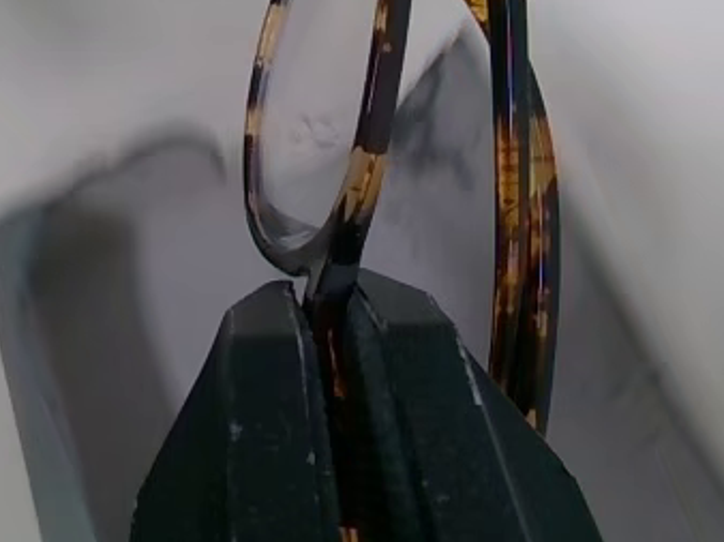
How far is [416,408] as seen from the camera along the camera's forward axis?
0.070 metres

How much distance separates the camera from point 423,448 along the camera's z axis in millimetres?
66

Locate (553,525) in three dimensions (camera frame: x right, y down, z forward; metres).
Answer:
(0.014, 0.019, 0.064)

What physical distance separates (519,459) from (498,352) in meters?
0.034

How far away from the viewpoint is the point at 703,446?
0.188 m

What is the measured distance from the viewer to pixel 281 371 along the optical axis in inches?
2.89

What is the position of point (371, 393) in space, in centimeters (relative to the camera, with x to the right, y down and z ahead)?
(0.1, 1.0, 7.3)

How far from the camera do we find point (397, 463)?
0.219 feet

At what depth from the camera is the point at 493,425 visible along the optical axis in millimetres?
70

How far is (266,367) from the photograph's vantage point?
0.241ft

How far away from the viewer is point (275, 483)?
0.063 metres

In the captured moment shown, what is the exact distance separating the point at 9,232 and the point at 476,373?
16.3 cm

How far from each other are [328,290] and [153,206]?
0.135 m
